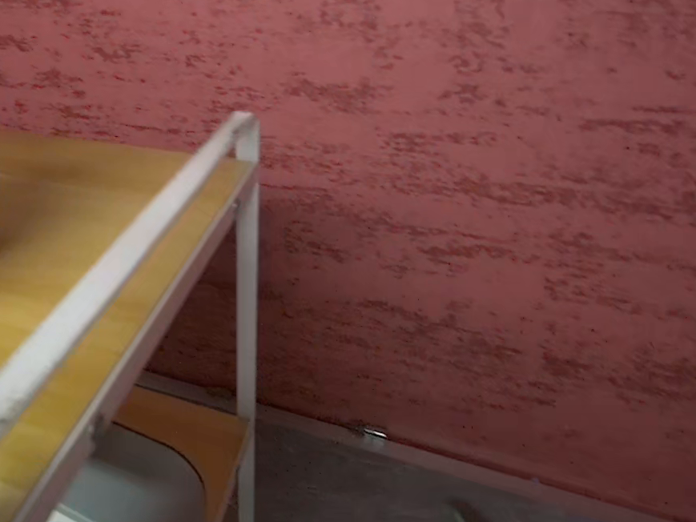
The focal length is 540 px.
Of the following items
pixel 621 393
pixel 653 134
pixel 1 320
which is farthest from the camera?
pixel 621 393

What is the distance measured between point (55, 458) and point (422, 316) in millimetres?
431

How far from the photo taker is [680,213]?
45.9cm

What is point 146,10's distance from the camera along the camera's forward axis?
41.1 centimetres

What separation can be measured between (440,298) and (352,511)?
0.19 meters

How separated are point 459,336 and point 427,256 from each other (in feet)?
0.27

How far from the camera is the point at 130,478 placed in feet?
0.64

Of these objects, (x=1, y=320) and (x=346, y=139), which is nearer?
(x=1, y=320)

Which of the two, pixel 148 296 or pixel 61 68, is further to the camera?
pixel 61 68

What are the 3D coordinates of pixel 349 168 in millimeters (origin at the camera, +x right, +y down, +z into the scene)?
(-2, -72, 465)

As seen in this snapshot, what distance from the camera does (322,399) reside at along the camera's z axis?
60.2 centimetres

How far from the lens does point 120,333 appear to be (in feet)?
0.51

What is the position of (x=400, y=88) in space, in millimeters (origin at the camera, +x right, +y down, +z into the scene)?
(35, -122, 429)

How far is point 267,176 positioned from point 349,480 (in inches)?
10.84

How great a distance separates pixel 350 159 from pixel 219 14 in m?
0.15

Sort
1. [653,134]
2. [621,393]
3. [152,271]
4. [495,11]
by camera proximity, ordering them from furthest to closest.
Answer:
[621,393] → [653,134] → [495,11] → [152,271]

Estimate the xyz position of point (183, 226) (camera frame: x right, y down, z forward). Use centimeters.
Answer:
(-6.6, -1.3, 21.1)

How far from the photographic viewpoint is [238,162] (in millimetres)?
268

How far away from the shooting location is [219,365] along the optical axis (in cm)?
59.7

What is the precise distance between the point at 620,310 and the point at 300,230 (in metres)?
0.25

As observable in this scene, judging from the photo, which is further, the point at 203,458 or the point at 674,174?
the point at 674,174

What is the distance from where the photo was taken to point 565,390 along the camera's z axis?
1.808 feet

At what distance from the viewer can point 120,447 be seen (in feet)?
0.68
